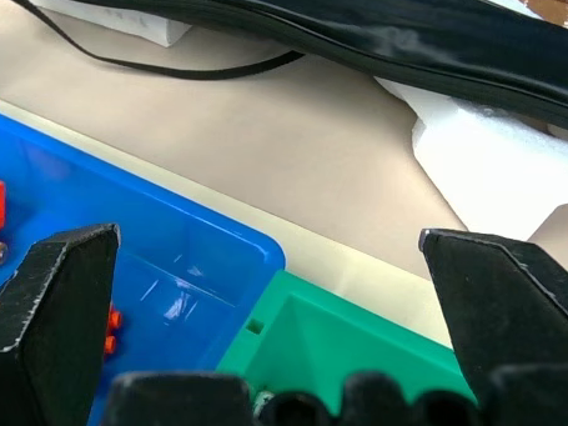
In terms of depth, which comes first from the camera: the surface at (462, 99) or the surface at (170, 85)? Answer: the surface at (462, 99)
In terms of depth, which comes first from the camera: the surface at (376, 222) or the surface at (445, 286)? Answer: the surface at (445, 286)
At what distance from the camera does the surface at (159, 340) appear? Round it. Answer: 24 centimetres
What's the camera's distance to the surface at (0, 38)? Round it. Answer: 43 centimetres
